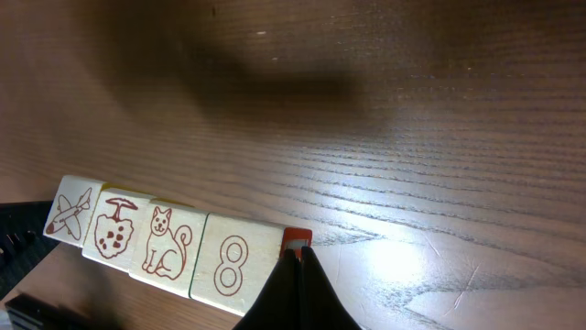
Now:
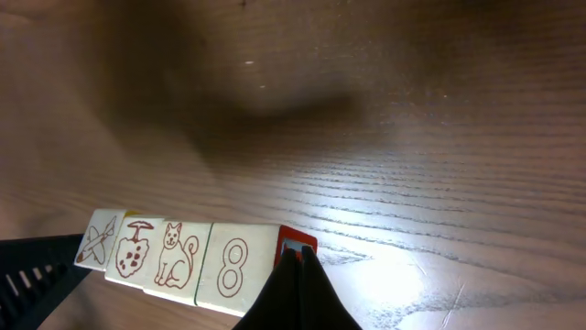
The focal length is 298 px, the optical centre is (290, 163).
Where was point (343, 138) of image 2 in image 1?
[358, 114]
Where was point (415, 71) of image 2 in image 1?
[437, 42]
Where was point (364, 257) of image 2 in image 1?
[376, 236]
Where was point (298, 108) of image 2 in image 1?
[312, 81]
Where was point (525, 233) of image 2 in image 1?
[547, 215]
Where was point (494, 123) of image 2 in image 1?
[522, 97]
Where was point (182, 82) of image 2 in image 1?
[191, 54]
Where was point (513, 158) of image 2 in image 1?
[540, 135]
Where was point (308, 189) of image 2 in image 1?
[319, 166]
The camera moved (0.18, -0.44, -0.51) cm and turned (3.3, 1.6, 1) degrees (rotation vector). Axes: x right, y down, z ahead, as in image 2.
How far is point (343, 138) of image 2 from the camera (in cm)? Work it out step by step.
Same point in image 1: (358, 114)
Lens distortion: small
Corrected for the turn = (358, 114) rotated by (-3.3, -1.6, -1) degrees = (348, 131)
Disparity in y = 131 - 138 = -7 px, too small to triangulate
Estimated depth ~ 18.0 cm
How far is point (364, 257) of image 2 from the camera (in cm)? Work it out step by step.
Same point in image 1: (376, 236)
Lens distortion: small
Corrected for the turn = (376, 236) rotated by (-3.3, -1.6, -1) degrees = (370, 252)
Disparity in x = 370 - 364 = 6 px, too small to triangulate
Estimated depth ~ 19.1 cm
